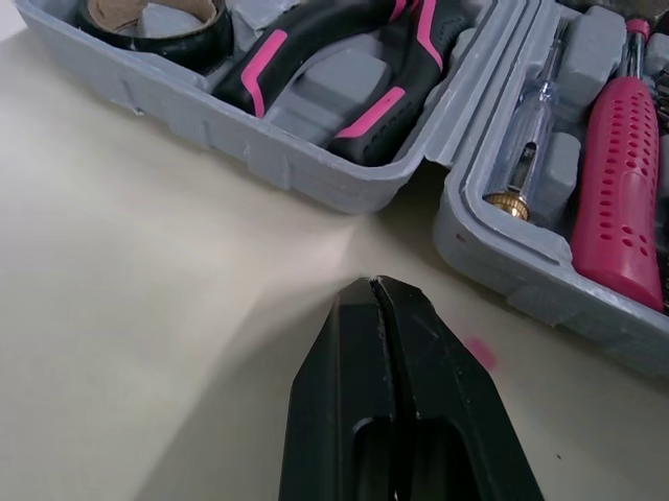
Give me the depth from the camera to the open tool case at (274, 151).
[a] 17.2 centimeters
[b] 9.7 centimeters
b
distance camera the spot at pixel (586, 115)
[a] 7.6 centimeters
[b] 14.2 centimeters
b
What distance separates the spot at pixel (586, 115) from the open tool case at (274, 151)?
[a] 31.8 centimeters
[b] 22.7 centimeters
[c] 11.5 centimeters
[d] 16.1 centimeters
c
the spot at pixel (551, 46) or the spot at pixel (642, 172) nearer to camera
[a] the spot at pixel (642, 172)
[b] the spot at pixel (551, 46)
a
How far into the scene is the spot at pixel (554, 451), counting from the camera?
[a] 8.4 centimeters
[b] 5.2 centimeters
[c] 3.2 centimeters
a
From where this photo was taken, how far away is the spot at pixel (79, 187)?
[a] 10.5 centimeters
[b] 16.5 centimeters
a
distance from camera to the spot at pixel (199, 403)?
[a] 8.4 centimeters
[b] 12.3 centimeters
a
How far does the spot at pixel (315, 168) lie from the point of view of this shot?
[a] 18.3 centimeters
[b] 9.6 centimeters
b
